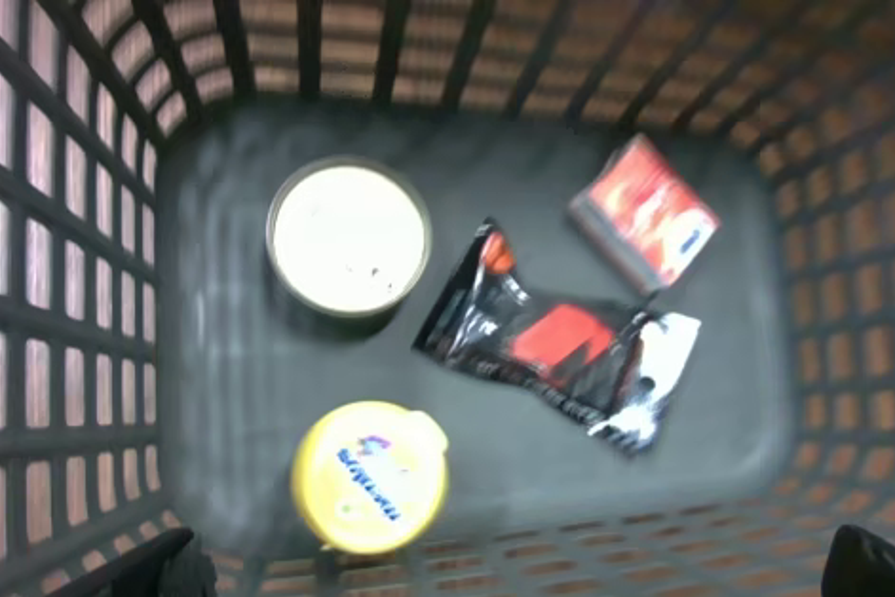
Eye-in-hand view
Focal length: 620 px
fingertips to the basket near x=890, y=132, full move in tool frame pls
In metres, please.
Right: 0.188 m, up: 0.033 m, forward: 0.253 m
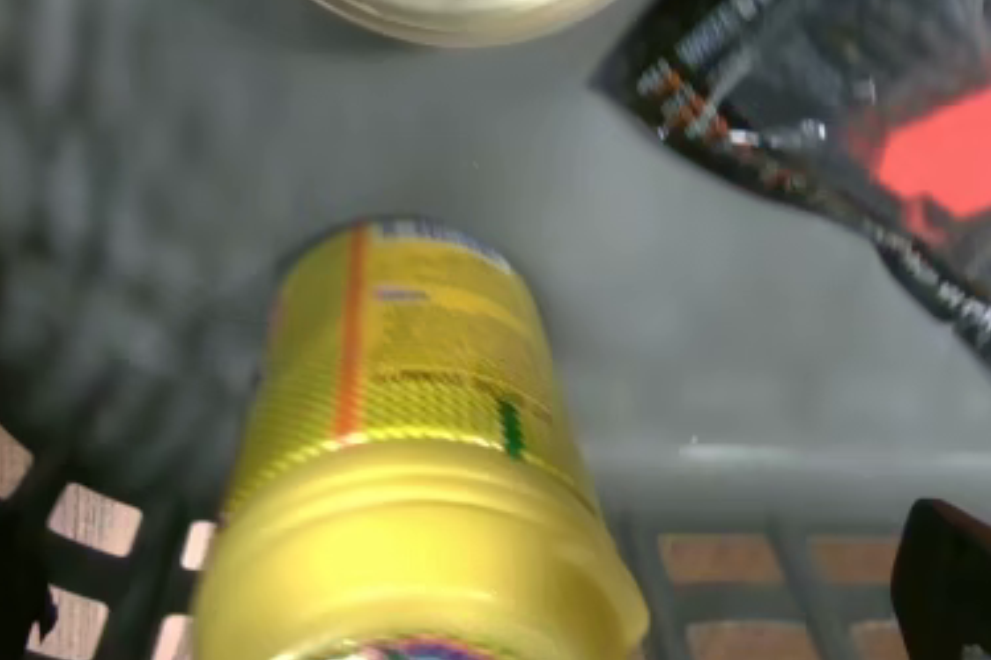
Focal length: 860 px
fingertips to the yellow-lidded tub near x=418, y=590, full move in tool frame pls
In metres, please.
Left: 0.005 m, down: 0.003 m, back: 0.003 m
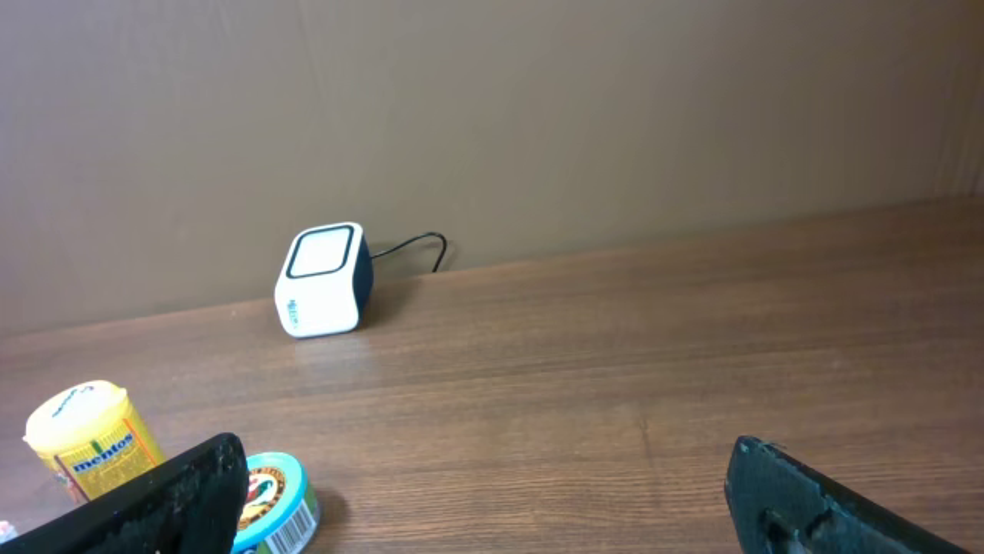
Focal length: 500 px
fingertips to the small printed barcode near x=295, y=530, full move in tool frame pls
In metres, please.
Left: 0.115 m, down: 0.189 m, forward: 0.132 m
